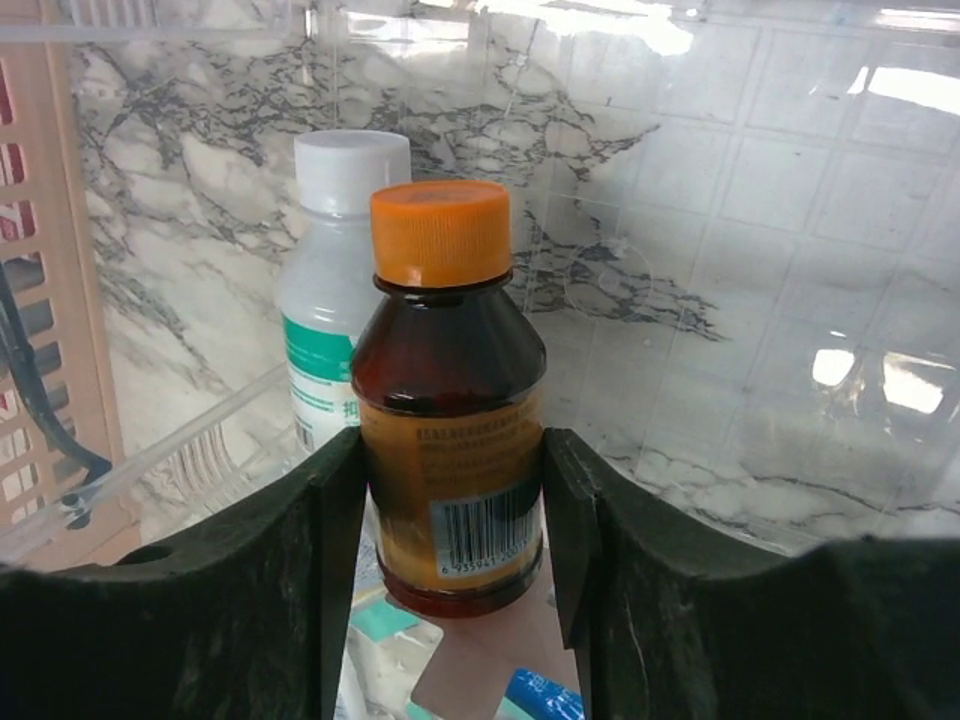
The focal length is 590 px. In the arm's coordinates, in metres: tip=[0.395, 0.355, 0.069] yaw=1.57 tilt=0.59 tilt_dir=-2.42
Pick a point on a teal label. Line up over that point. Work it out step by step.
Teal label: pixel (317, 353)
Going straight down, the gripper lands at: (455, 435)
Offset right in the image ≈ -0.039 m
Offset up in the image ≈ 0.016 m
Image right, in the arm's axes = (cos(yaw), sin(yaw)) = (cos(1.57), sin(1.57)) = (0.001, 1.000)
Image up, in the arm's axes = (-sin(yaw), cos(yaw)) = (-1.000, 0.001)
Move = offset right * image right + offset up * image up = -0.039 * (0.001, 1.000) + 0.016 * (-1.000, 0.001) = (-0.016, -0.039) m
Goal = tip + move = (0.395, 0.355) + (-0.016, -0.039) = (0.379, 0.316) m
Distance to move = sqrt((-0.016)^2 + (-0.039)^2) = 0.042 m
Lined up to begin with (within 0.02 m)? 0.042 >= 0.02, so no
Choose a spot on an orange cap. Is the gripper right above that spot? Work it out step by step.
Orange cap: pixel (441, 237)
Going straight down, the gripper lands at: (455, 435)
Offset right in the image ≈ 0.007 m (measured parallel to the ground, though from here the point appears left of the landing spot)
Offset up in the image ≈ 0.055 m
Image right, in the arm's axes = (cos(yaw), sin(yaw)) = (cos(1.57), sin(1.57)) = (0.001, 1.000)
Image up, in the arm's axes = (-sin(yaw), cos(yaw)) = (-1.000, 0.001)
Move = offset right * image right + offset up * image up = 0.007 * (0.001, 1.000) + 0.055 * (-1.000, 0.001) = (-0.055, 0.007) m
Goal = tip + move = (0.395, 0.355) + (-0.055, 0.007) = (0.340, 0.362) m
Distance to move = sqrt((-0.055)^2 + 0.007^2) = 0.055 m
Lined up (within 0.02 m)? 0.055 >= 0.02, so no
